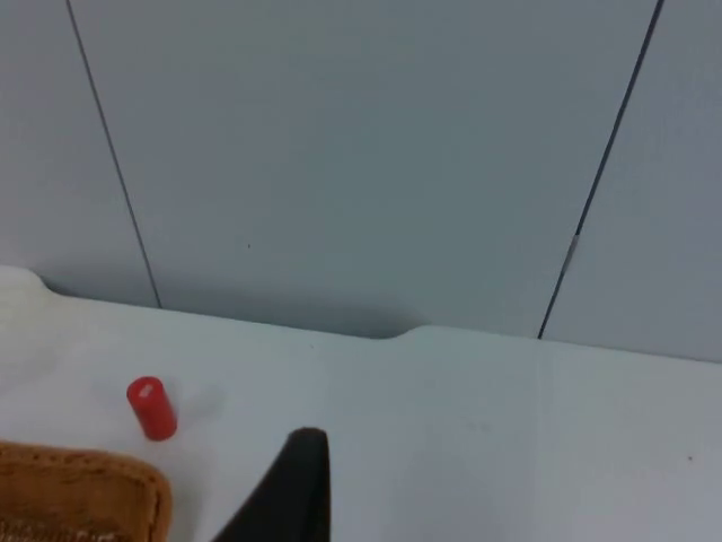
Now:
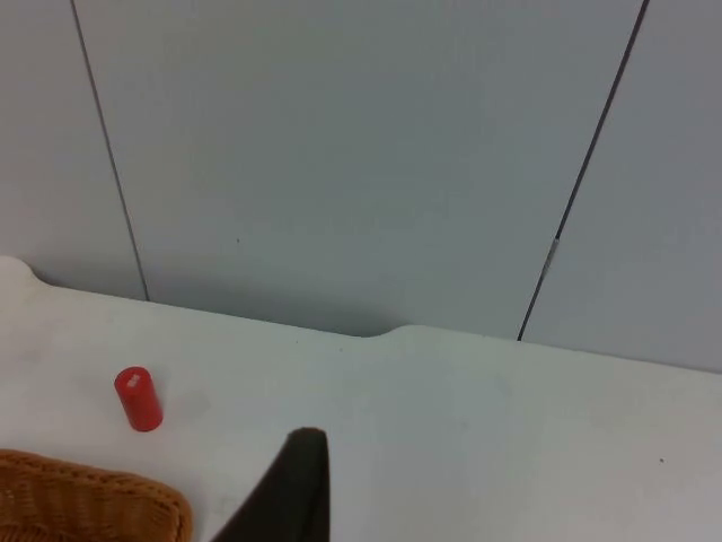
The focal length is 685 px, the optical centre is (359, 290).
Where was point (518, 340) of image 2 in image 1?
[538, 338]
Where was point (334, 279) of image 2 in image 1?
[347, 281]
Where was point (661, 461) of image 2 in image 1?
[690, 461]
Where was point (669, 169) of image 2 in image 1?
[693, 159]
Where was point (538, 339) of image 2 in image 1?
[560, 336]
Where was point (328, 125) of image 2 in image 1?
[336, 125]
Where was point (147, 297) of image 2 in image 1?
[159, 303]
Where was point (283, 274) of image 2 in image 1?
[295, 278]
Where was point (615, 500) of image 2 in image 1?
[643, 503]
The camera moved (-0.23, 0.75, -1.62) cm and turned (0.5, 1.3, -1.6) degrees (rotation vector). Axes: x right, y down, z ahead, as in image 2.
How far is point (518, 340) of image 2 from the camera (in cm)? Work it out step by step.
Match in image 1: (538, 338)
Lens distortion: small
Corrected for the turn = (538, 338) rotated by (-0.5, -1.3, 1.6) degrees = (520, 348)
Disparity in y = 348 - 340 = 8 px, too small to triangulate
Depth by eye ≈ 72.3 cm
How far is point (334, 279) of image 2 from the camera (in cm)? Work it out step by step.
Match in image 1: (347, 281)
Lens distortion: small
Corrected for the turn = (347, 281) rotated by (-0.5, -1.3, 1.6) degrees = (332, 286)
Disparity in y = 286 - 279 = 7 px, too small to triangulate
Depth by eye ≈ 69.9 cm
